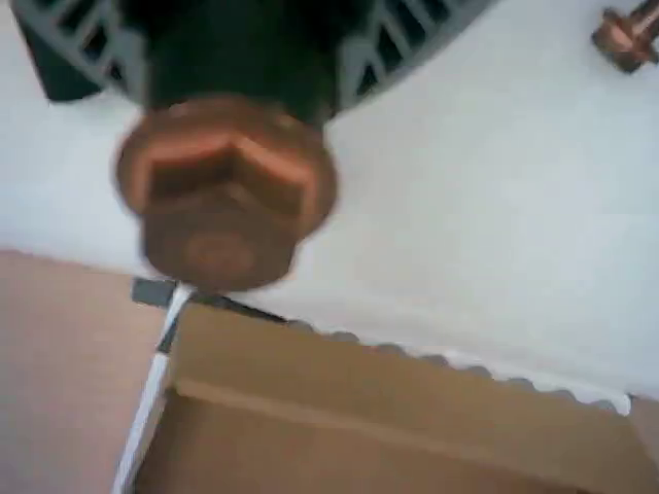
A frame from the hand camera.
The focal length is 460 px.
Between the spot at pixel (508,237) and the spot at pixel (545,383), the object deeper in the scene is the spot at pixel (508,237).
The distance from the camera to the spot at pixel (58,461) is 25 cm.
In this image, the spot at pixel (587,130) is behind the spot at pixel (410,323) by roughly 4 cm.
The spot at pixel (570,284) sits 29 cm from the camera.
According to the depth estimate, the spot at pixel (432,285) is 29 cm from the camera.
